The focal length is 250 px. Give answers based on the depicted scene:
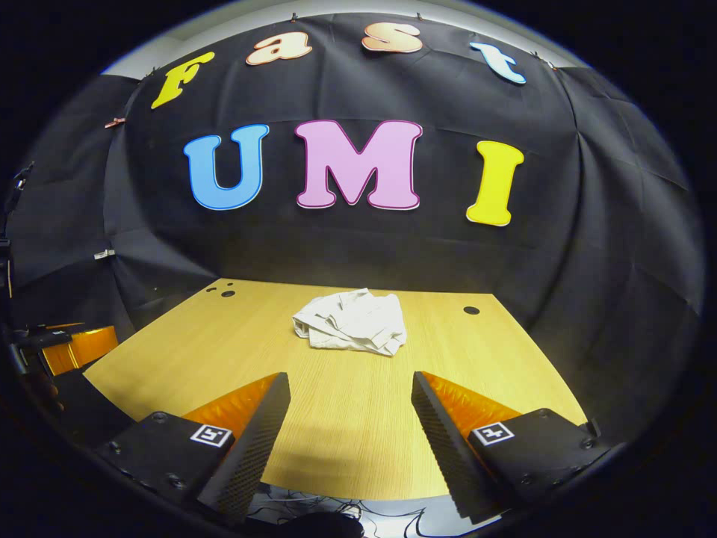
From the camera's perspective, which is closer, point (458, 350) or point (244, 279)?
point (458, 350)

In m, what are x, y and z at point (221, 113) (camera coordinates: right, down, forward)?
(-0.442, -0.590, 0.531)

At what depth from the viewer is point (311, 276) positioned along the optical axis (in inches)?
32.65

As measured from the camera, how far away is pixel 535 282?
753mm

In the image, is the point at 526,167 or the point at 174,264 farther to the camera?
the point at 174,264

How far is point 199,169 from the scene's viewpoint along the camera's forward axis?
61.6 centimetres

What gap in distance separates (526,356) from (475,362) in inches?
6.25

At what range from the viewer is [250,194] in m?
0.67

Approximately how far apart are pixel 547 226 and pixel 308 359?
2.936ft

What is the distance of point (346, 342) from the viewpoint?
1.741ft

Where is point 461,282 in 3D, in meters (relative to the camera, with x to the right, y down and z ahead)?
(0.369, 0.051, 0.797)

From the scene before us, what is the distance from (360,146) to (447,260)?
0.49 meters

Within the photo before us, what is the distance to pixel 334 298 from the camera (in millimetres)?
696

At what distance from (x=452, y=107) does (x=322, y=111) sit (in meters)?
0.38

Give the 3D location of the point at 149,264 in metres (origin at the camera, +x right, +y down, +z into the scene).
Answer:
(-0.895, -0.032, 0.742)

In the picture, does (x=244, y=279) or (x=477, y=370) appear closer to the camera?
(x=477, y=370)

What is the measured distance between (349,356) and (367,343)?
55 millimetres

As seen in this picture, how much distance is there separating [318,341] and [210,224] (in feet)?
2.01

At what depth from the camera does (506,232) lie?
0.68m

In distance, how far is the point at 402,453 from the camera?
0.856ft

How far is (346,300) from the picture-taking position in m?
0.69
